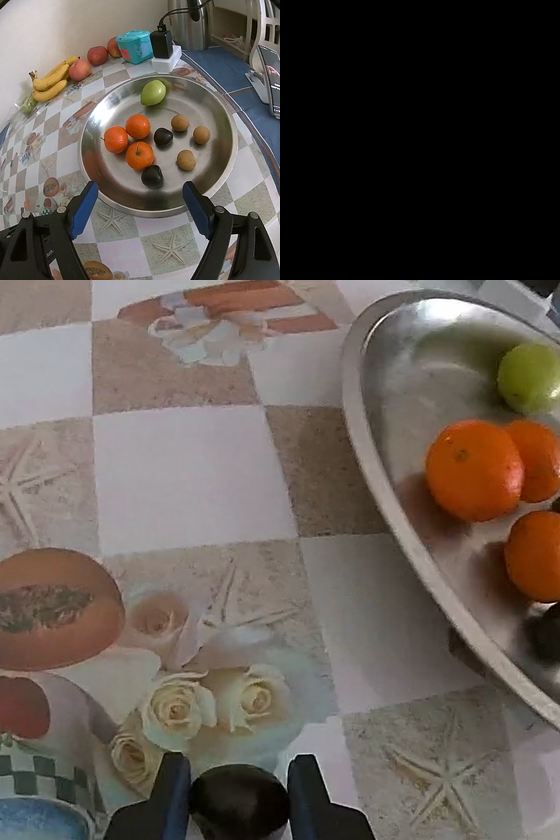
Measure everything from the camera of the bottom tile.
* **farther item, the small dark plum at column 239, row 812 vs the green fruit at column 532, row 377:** green fruit
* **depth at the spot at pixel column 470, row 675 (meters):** 0.162
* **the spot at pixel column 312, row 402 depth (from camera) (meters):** 0.196
